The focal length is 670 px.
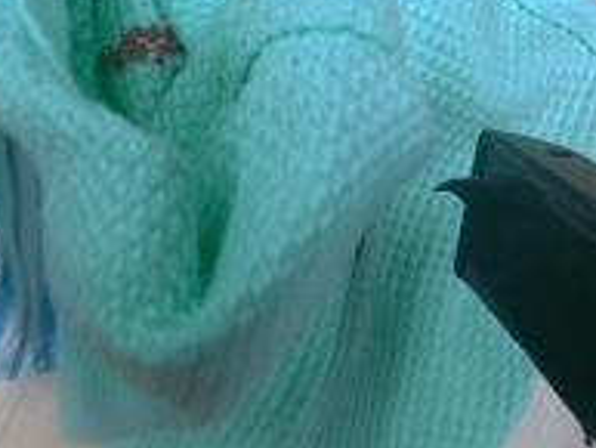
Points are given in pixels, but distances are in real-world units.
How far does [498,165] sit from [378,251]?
0.104ft

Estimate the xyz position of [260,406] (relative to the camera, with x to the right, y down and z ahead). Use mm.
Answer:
(-7, 33, 125)

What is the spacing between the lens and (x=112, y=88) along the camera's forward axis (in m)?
0.118

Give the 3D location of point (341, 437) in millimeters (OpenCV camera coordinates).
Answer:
(7, 39, 129)

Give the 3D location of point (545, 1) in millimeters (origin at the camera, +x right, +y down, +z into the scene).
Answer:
(44, -41, 130)

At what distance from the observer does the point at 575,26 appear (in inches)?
5.06

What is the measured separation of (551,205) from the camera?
9.0cm

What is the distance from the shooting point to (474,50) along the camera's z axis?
4.87 inches

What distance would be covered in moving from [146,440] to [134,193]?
0.233 ft

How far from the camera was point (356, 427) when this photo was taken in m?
0.129

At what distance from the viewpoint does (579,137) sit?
0.127 m

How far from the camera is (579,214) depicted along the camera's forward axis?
3.41 inches

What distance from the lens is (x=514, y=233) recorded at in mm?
98

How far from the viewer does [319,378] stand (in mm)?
127

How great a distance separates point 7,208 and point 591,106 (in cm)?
10.4
